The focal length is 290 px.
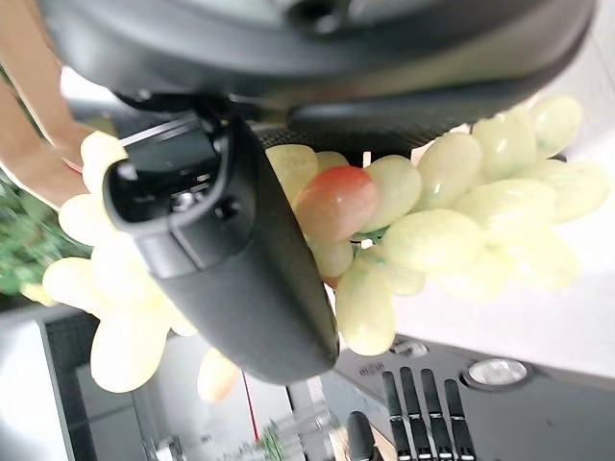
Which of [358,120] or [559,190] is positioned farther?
[559,190]

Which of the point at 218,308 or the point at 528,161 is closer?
the point at 218,308

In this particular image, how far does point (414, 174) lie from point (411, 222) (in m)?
0.016

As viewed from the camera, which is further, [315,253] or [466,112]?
[315,253]

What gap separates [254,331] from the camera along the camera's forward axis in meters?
0.067

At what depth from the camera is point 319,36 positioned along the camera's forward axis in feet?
0.134

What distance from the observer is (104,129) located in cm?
5.0

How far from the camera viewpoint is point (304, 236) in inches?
3.07

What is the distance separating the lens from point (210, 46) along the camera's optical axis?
0.136ft

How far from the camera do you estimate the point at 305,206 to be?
82mm

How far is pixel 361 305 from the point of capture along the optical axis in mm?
94

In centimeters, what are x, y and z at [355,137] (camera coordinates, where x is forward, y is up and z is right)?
(8.0, 2.8, 1.3)

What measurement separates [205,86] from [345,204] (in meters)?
0.045

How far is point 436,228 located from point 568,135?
0.067 metres

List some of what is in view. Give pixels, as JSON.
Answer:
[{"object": "green grapes", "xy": [451, 206]}]

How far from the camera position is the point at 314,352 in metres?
0.083

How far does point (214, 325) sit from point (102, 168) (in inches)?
2.69

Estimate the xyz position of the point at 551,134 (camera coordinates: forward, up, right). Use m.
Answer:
(0.112, 0.040, 0.094)
